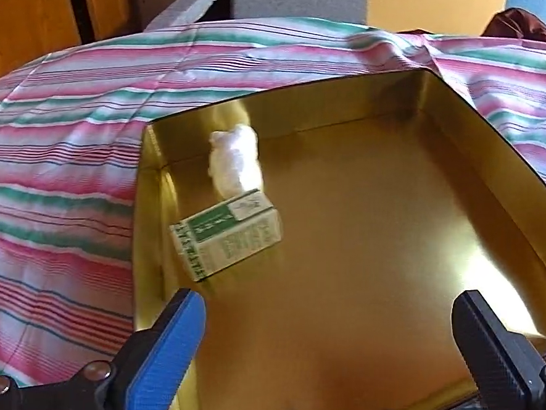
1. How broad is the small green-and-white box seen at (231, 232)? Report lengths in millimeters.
42 millimeters.
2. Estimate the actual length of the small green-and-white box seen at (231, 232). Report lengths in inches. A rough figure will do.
3 inches.
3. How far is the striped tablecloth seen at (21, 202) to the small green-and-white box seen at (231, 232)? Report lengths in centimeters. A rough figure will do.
26 centimeters.
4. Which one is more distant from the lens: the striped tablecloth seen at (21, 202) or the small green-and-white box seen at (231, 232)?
The striped tablecloth.
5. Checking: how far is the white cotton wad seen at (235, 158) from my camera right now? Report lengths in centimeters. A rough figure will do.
29 centimeters.
